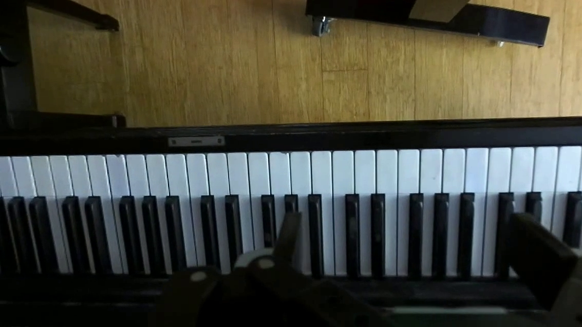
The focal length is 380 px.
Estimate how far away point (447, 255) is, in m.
0.421
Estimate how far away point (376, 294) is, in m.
0.411
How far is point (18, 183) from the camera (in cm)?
44.4
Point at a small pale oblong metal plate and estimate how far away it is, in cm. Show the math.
Position in the image: (196, 140)
Edge pixels: (168, 142), (224, 141)
Size in pixels = √((224 - 168)² + (142 - 141)²) = 56 px
Real size ≈ 6.8 cm
Distance = focal length × real size / size in pixels = 380 × 6.8 / 56 = 46.1 cm
